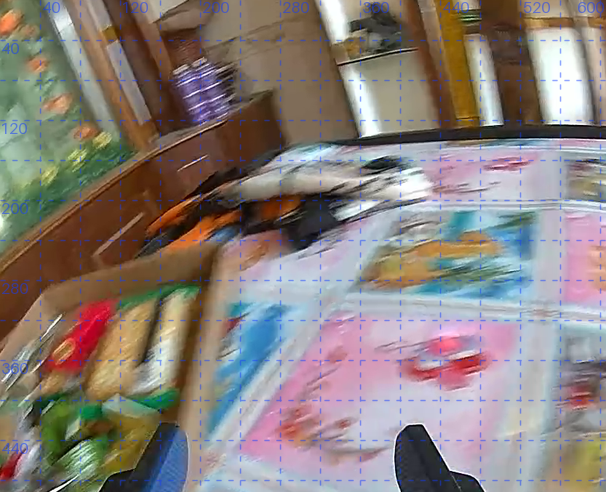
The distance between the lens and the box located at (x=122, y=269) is 36.8 centimetres.
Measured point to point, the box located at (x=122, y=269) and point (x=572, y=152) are 47.1 centimetres apart.
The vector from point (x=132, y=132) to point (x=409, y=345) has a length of 132.0 centimetres.
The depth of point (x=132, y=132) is 134.0 centimetres.
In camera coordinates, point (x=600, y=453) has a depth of 14.9 centimetres.
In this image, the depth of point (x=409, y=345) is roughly 25.1 centimetres.
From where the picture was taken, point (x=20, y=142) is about 107.0 centimetres away.
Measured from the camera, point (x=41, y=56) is 110.9 centimetres away.
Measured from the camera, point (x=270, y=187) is 44.6 centimetres away.
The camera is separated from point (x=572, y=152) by 41.9 centimetres.
